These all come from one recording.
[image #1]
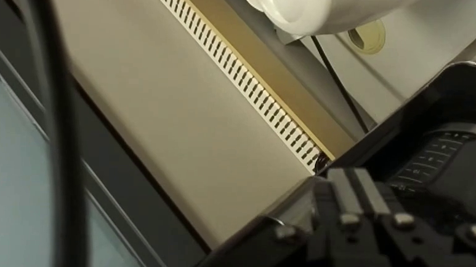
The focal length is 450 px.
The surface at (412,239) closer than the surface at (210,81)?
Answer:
Yes.
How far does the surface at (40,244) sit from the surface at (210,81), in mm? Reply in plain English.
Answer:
365 millimetres or so.
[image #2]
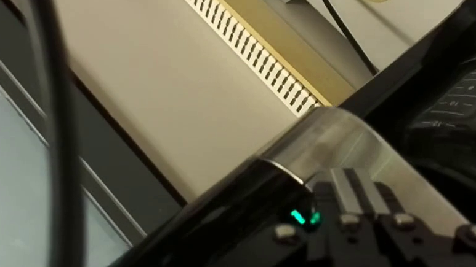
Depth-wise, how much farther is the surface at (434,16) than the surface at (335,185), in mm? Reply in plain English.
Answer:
Close to 386 millimetres.
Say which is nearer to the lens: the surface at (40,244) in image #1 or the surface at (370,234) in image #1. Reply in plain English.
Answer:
The surface at (370,234) in image #1, I think.
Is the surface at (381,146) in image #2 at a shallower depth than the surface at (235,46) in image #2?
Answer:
Yes.
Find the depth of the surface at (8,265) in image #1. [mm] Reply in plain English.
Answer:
Its depth is about 689 millimetres.
